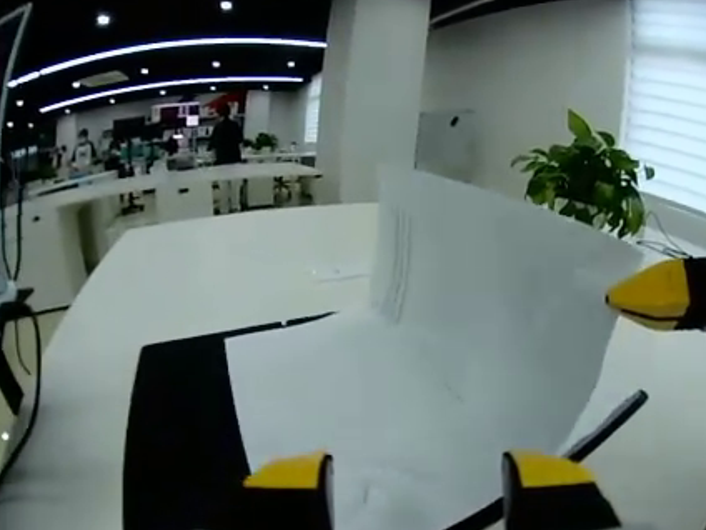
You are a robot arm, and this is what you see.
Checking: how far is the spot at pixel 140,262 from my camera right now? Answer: Around 0.636 m.
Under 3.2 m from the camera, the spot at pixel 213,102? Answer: no
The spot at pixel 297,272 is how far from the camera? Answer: I'd say 0.587 m.
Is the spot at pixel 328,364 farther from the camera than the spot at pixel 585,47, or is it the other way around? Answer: Farther: the spot at pixel 585,47
